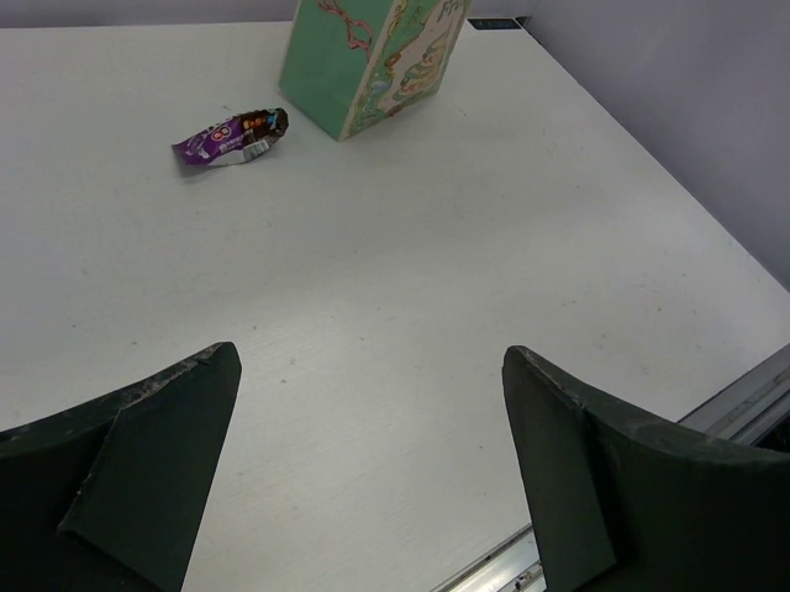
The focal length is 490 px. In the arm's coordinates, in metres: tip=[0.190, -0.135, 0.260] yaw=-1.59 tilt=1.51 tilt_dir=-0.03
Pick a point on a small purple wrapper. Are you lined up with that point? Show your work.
Small purple wrapper: at (237, 141)
Spot straight below the gripper: (284, 520)
Gap right in the image ≈ -0.097 m
Gap up in the image ≈ 0.350 m
Image right, in the arm's axes = (cos(yaw), sin(yaw)) = (cos(-1.59), sin(-1.59)) = (-0.019, -1.000)
Image up, in the arm's axes = (-sin(yaw), cos(yaw)) = (1.000, -0.019)
Move = gap right × image right + gap up × image up = -0.097 × (-0.019, -1.000) + 0.350 × (1.000, -0.019) = (0.352, 0.090) m
New position = tip + move = (0.190, -0.135) + (0.352, 0.090) = (0.542, -0.045) m
Distance to move = √(0.352² + 0.090²) = 0.363 m
Lined up (within 0.02 m)? 0.363 ≥ 0.02, so no
